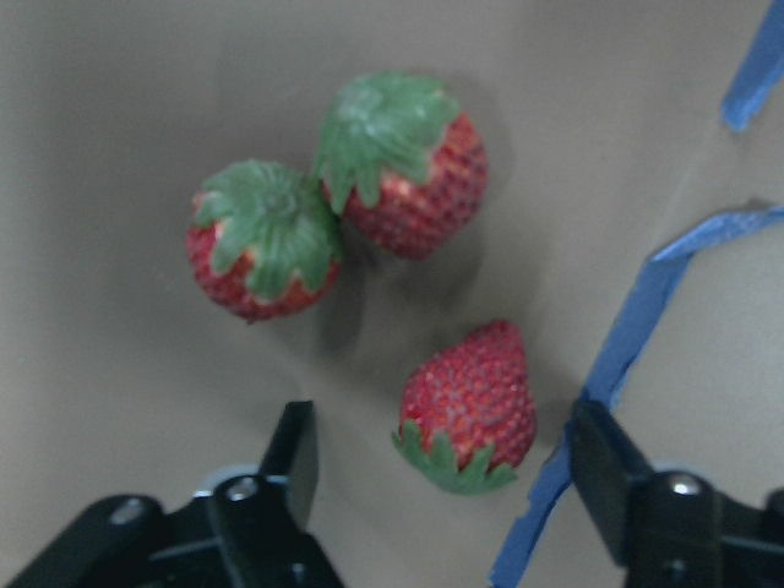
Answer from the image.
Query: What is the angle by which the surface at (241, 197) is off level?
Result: About 50°.
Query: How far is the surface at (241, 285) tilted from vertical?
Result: About 77°.
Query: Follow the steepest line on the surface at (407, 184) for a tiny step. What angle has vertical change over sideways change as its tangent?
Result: About 3°.
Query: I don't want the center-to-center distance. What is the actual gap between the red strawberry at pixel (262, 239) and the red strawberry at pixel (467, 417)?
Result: About 2.9 cm.
